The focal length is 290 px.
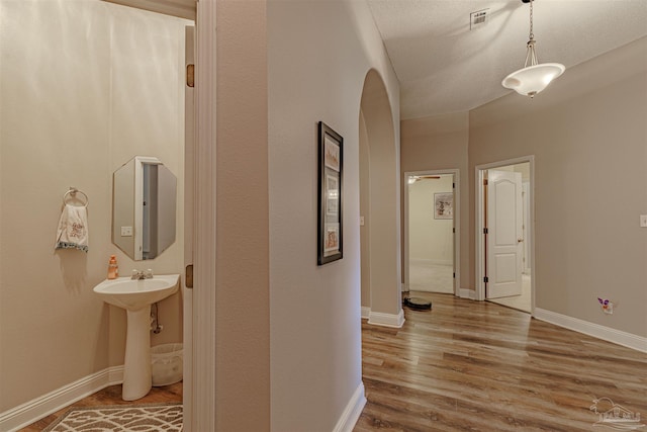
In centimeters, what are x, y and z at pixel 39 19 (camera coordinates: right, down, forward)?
(-191, -132, 198)

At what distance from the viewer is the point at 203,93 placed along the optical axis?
3.40ft

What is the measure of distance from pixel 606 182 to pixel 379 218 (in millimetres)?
2407

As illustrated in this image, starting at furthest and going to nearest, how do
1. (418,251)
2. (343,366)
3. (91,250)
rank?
(418,251)
(91,250)
(343,366)

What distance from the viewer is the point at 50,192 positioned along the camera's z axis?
203 cm

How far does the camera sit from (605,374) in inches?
94.4

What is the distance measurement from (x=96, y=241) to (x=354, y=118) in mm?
2162

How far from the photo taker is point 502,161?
14.0 ft

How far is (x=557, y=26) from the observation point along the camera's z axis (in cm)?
274

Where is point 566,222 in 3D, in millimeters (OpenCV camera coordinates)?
(2904, 72, 3510)

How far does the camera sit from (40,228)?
1981 millimetres

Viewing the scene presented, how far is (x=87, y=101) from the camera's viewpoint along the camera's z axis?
2.21m

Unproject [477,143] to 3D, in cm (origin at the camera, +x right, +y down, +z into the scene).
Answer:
(244, -115, 464)

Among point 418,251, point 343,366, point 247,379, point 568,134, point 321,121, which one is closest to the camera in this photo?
point 247,379

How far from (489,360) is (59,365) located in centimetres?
339

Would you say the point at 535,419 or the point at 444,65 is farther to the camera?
the point at 444,65

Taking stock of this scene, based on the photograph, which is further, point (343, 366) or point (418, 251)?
point (418, 251)

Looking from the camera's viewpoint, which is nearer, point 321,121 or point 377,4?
point 321,121

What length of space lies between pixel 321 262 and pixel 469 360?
2.10 m

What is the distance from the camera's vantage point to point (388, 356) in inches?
108

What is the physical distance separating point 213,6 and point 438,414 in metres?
2.49

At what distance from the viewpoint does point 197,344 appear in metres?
1.02

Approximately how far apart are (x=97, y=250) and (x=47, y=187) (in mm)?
550
